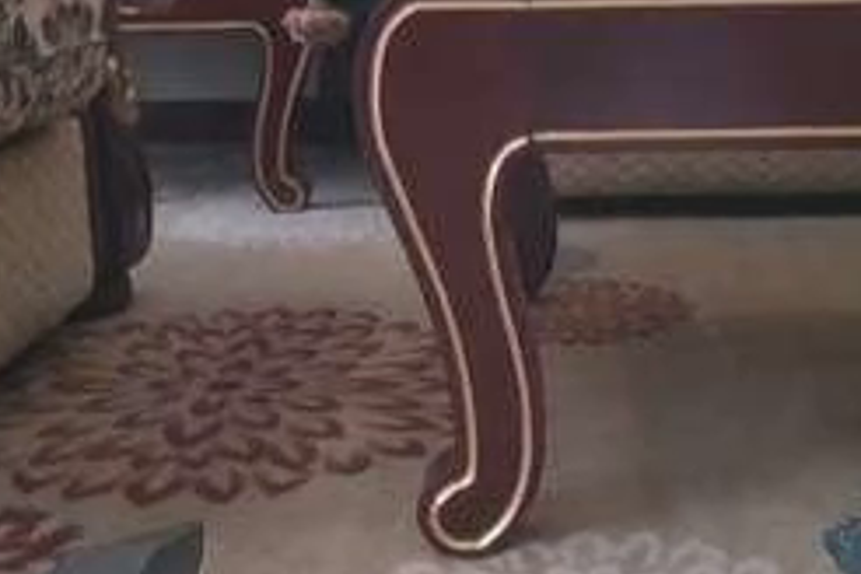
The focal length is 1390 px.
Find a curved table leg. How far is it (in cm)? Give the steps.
Pixel: (442, 127)
Endpoints: (431, 19), (503, 539)
Span in pixels = √((503 - 431)² + (539 - 19)²) = 525 px
True span ≈ 38.6 cm
Depth = focal length · true span / span in pixels = 1390 · 38.6 / 525 = 102.2 cm
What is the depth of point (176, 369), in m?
1.482
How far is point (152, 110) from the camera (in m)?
3.004
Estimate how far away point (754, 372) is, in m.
1.420
